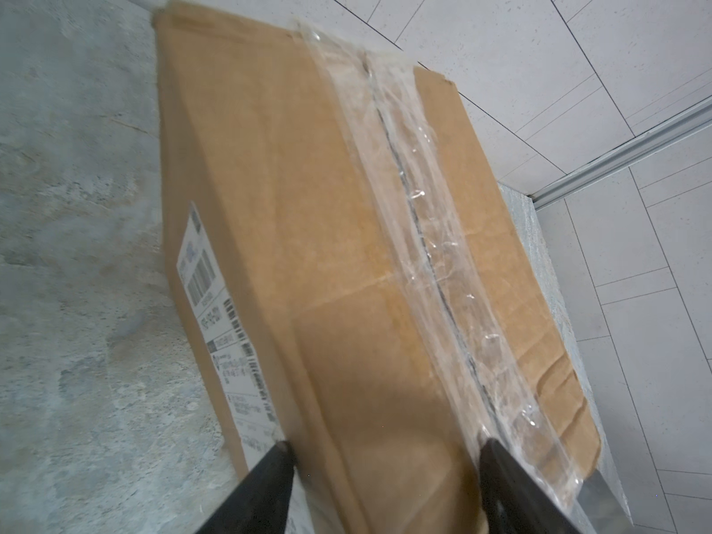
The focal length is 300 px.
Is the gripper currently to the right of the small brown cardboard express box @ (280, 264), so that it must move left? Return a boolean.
true

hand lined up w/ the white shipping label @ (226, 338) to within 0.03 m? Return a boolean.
false

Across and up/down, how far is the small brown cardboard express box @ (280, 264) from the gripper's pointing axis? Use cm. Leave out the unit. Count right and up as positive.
(-2.8, 5.6)

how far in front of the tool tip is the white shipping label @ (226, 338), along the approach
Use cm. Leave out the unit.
2.7

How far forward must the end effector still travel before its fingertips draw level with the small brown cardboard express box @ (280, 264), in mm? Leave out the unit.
13

